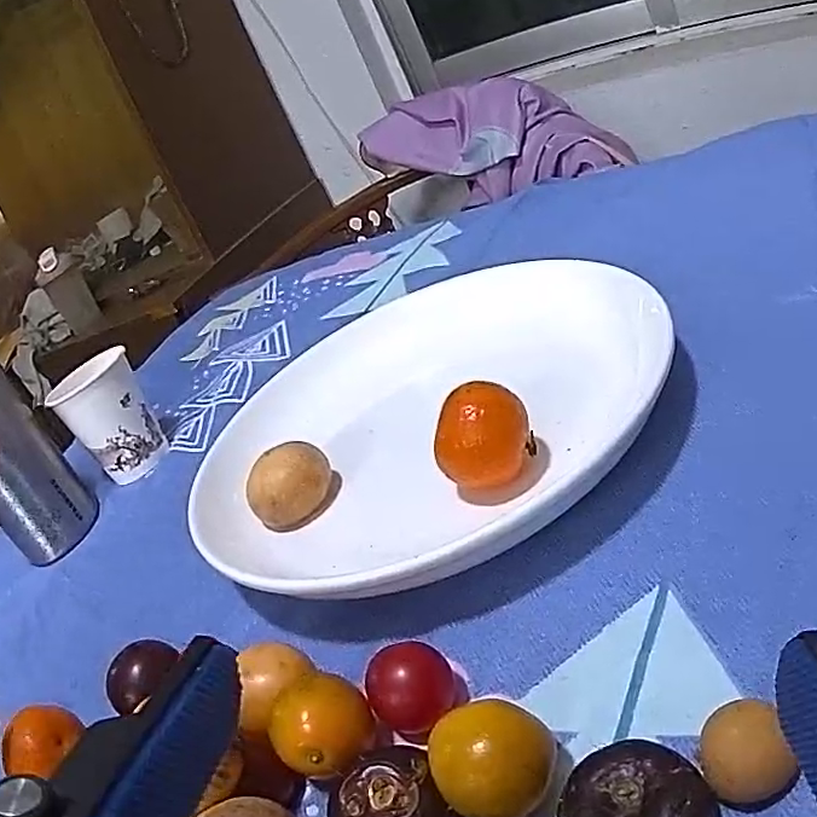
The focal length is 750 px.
Splitting the image with a vertical line between the tan fruit located at (288, 482) and the orange located at (479, 434), is the tan fruit located at (288, 482) in the left or right part?
Answer:
Left
When the orange located at (479, 434) is spotted before the tan fruit located at (288, 482) during a straight side-to-side glance across the photo, toward which side, left or right, is the glance moving?
Answer:
Left
